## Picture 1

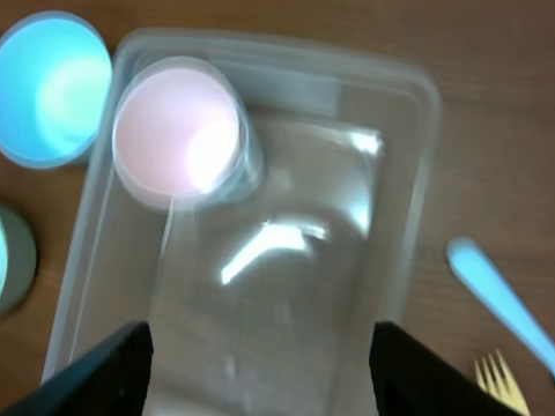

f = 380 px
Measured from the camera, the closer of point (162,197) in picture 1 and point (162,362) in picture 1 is point (162,197) in picture 1.
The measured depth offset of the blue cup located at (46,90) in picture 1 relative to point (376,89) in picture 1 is 126 mm.
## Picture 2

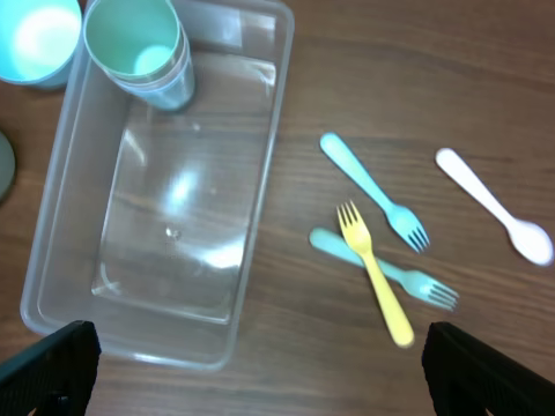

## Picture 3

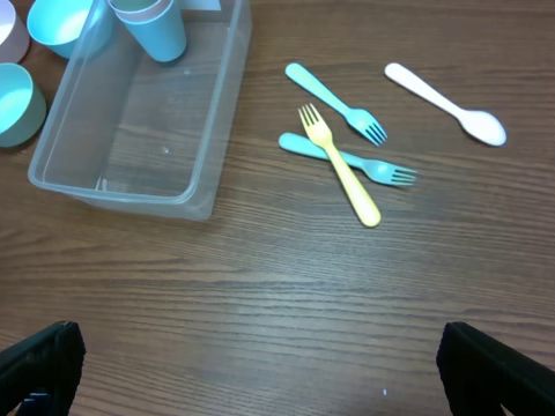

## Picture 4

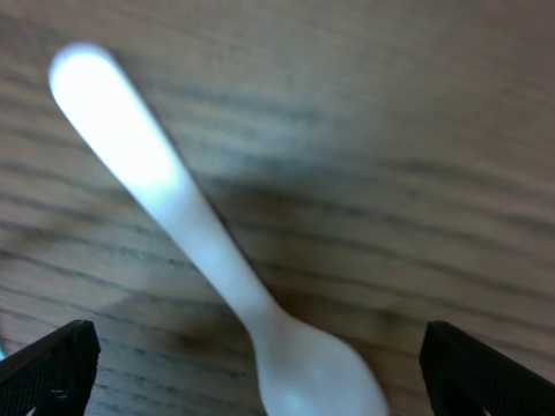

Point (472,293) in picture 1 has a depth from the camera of 279 mm.
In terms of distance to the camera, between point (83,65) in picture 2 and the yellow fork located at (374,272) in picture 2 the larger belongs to the yellow fork located at (374,272) in picture 2.
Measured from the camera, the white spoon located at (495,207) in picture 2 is 403 mm away.
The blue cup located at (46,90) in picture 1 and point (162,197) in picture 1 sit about 222 mm from each other.
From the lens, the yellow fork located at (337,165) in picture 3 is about 423 mm away.
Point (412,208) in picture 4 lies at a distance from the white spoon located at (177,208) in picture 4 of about 75 mm.
